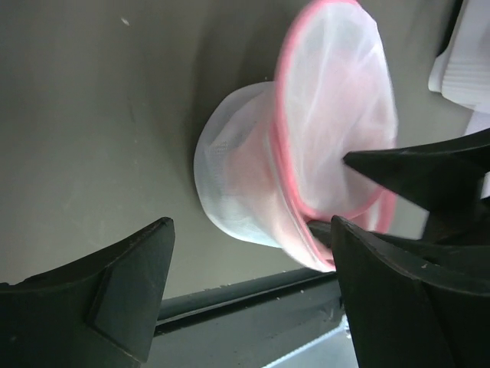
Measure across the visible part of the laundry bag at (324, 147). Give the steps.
Actual size ≈ 16.7 cm
Endpoints: (254, 85), (394, 209)
Size in the image = √((394 − 254)² + (209 − 85)²) = 187 px
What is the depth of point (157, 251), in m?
0.122
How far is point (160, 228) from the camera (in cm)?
12.6
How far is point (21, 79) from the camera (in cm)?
16.8
